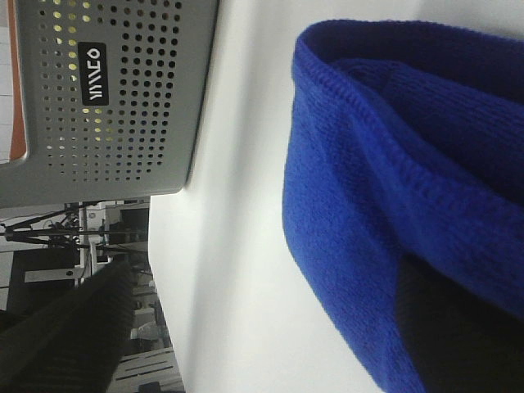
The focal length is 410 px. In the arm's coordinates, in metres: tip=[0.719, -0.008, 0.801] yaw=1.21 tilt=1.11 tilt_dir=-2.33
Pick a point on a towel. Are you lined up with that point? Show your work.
Towel: pixel (404, 165)
Where the gripper would land if it went straight down: (405, 268)
Gap right in the picture ≈ 0.035 m
Gap up in the picture ≈ 0.036 m
Picture right, in the arm's axes = (cos(yaw), sin(yaw)) = (cos(1.21), sin(1.21)) = (0.353, 0.936)
Picture up, in the arm's axes = (-sin(yaw), cos(yaw)) = (-0.936, 0.353)
Move = gap right × picture right + gap up × picture up = 0.035 × (0.353, 0.936) + 0.036 × (-0.936, 0.353) = (-0.021, 0.045) m
Goal = tip + move = (0.719, -0.008) + (-0.021, 0.045) = (0.698, 0.037) m
Distance to move = √((-0.021)² + 0.045²) = 0.050 m
Lined up (within 0.02 m)? 0.050 ≥ 0.02, so no
